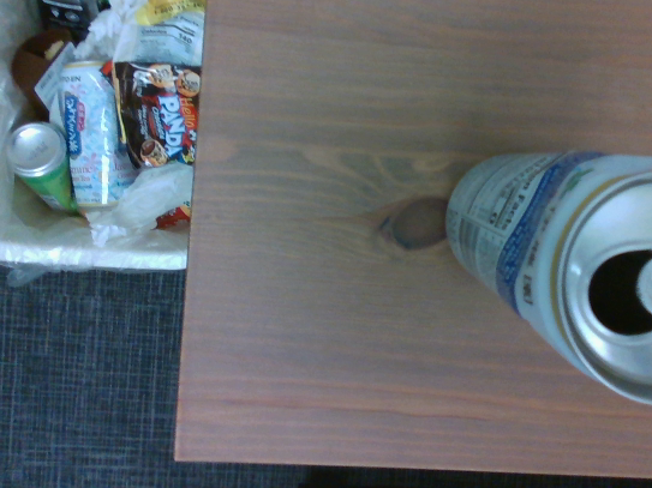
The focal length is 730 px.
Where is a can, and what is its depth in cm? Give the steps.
Position in the image: (623, 277)
Edge pixels: (607, 156), (607, 385)
Size in pixels = 385 - 156 = 229 px
Physical size ≈ 5.8 cm
Distance = focal length * physical size / size in pixels = 730 * 5.8 / 229 = 18.5 cm
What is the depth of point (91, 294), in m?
1.030
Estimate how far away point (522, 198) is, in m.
0.212
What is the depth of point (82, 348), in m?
1.035
